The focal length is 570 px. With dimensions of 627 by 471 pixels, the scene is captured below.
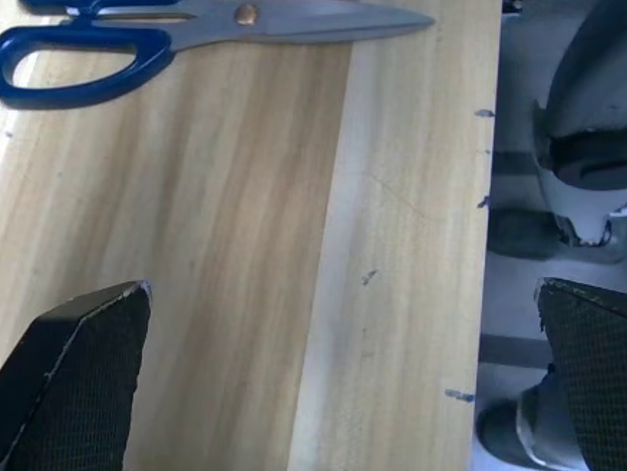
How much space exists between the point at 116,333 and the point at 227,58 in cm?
17.6

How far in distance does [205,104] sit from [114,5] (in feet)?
0.208

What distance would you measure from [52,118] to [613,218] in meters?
0.703

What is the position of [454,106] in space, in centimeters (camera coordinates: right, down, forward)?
(5.3, -4.8, 21.6)

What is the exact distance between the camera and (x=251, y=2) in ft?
0.771

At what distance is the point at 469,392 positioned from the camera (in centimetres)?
17.8

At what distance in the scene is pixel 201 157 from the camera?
22.4 cm

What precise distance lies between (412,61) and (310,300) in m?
0.103

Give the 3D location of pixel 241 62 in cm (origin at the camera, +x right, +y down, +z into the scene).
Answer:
(-3.0, -7.2, 23.6)

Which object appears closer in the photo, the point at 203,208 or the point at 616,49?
the point at 203,208

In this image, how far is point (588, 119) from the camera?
43.2 centimetres

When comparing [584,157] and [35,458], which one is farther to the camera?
[584,157]

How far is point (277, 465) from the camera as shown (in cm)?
18.3

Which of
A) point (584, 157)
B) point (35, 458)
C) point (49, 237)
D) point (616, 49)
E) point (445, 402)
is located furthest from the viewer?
point (584, 157)

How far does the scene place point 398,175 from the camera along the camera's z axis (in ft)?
0.687

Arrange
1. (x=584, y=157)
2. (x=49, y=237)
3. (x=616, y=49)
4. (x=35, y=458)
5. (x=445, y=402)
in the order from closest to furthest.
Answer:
(x=35, y=458) → (x=445, y=402) → (x=49, y=237) → (x=616, y=49) → (x=584, y=157)

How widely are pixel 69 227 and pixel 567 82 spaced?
0.376 m

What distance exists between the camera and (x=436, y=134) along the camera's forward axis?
8.41 inches

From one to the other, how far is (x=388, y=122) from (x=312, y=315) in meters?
0.079

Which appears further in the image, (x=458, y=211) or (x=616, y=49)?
(x=616, y=49)

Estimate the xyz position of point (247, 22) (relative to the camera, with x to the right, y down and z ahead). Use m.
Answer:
(-0.027, -0.087, 0.231)

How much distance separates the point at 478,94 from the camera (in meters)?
0.214

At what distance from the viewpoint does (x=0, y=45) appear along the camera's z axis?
0.781 feet
